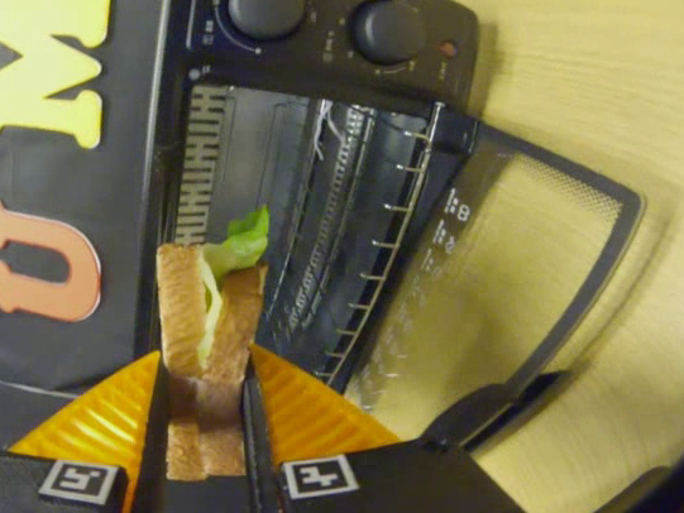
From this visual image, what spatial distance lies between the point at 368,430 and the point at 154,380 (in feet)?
0.214

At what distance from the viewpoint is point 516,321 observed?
0.206 m

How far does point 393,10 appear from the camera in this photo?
155 millimetres

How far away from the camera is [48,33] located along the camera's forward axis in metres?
0.478

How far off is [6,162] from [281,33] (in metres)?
0.764

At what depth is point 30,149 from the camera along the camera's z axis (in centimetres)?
58.7

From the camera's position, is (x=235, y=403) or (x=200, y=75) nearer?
(x=235, y=403)

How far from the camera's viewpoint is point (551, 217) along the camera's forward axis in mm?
191

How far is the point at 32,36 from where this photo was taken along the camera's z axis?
0.471 m

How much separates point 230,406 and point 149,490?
0.052 m

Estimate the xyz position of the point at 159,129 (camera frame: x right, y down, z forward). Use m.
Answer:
(-0.084, -0.068, 0.172)

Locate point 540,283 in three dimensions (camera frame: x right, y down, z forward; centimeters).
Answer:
(10.4, 1.9, 19.6)

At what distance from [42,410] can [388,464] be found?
1.104 m

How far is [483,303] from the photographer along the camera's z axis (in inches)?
9.28

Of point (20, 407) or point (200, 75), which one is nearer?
point (200, 75)

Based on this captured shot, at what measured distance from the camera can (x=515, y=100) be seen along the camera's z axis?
8.22 inches

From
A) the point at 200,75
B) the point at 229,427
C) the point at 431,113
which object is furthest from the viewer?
the point at 431,113
